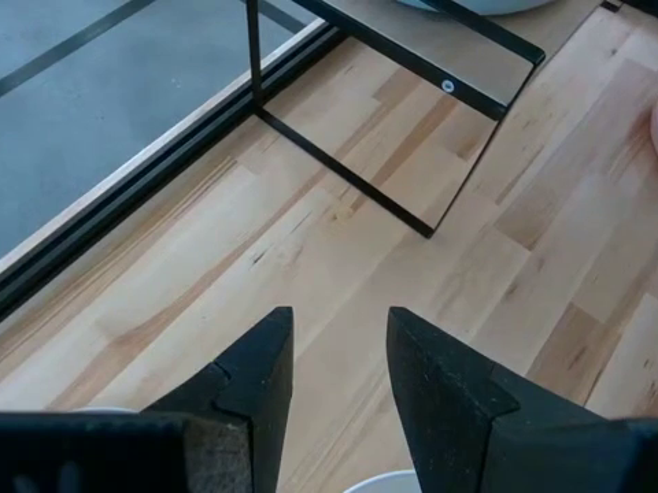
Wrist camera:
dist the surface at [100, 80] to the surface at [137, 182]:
148 cm
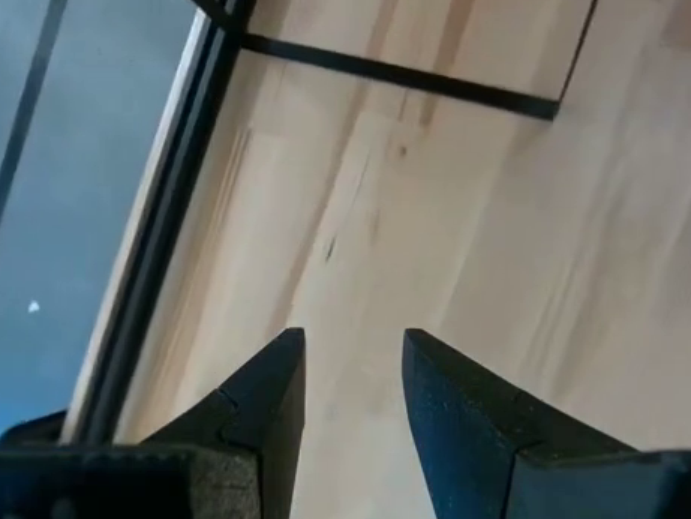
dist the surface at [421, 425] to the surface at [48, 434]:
36 cm
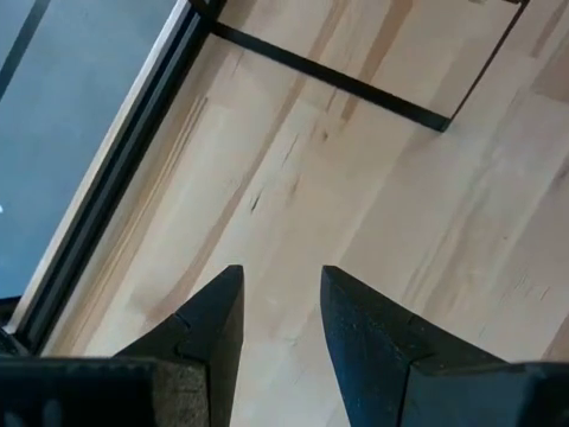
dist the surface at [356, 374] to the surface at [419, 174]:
22 cm
